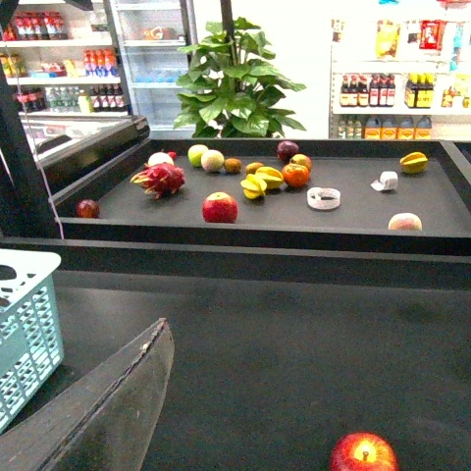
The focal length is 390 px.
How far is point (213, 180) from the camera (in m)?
1.332
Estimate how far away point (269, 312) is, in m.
0.749
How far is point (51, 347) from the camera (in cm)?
59.6
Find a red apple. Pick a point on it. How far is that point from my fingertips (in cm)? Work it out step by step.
Where the fingertips would meet: at (322, 328), depth ≈ 10.0 cm
Red apple: at (362, 453), depth ≈ 44.4 cm
Ahead = object depth − fingertip depth = 44.4 − 10.0 = 34.4 cm
Right of the fingertips ≈ 7.3 cm
Down from the fingertips ≈ 22.2 cm
Distance = √(ahead² + right² + down²) = √(34.4² + 7.3² + 22.2²) = 41.6 cm
